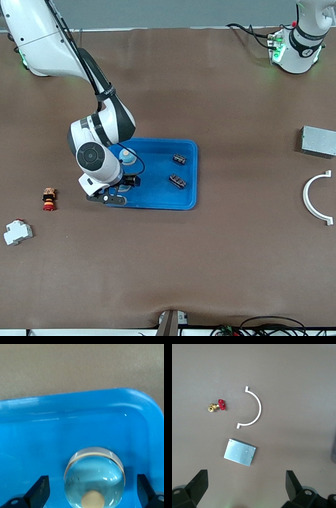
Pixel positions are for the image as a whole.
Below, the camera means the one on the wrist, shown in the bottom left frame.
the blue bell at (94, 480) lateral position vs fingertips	Right: 3 mm
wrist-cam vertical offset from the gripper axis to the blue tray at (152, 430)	Up: 58 mm
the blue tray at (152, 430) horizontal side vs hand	Right
